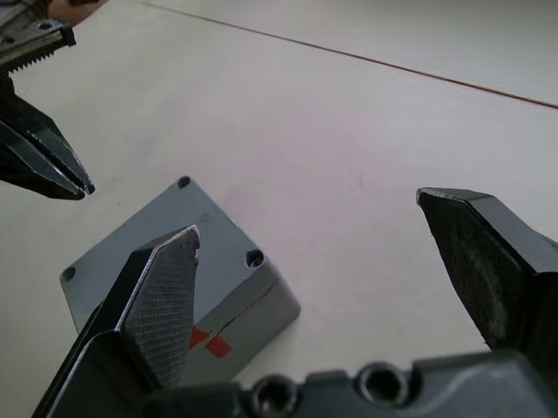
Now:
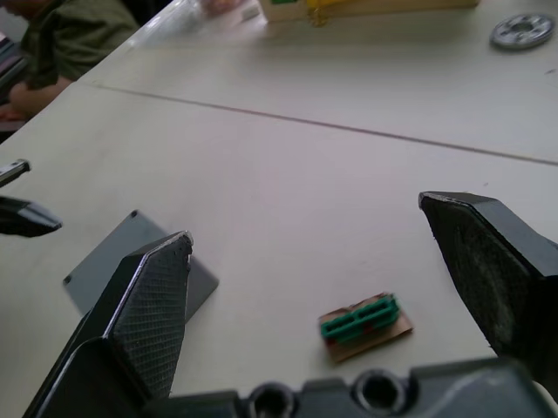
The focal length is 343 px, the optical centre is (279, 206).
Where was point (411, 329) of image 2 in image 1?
out of view
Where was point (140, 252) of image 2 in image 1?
on the gripper
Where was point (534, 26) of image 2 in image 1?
out of view
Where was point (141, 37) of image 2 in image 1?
out of view
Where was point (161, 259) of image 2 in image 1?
on the gripper
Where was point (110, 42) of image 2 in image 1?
out of view
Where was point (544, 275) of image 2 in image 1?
on the gripper
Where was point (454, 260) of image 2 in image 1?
on the gripper
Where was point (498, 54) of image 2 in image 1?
out of view
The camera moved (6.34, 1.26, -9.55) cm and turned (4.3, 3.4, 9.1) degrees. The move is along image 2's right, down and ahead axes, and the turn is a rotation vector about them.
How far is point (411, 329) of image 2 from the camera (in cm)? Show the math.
Same point in image 1: out of view, so can't triangulate
Estimated depth ~ 18.6 cm
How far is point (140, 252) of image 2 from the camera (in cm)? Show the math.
Same point in image 1: it moves with the camera, so can't triangulate
Estimated depth ~ 7.9 cm
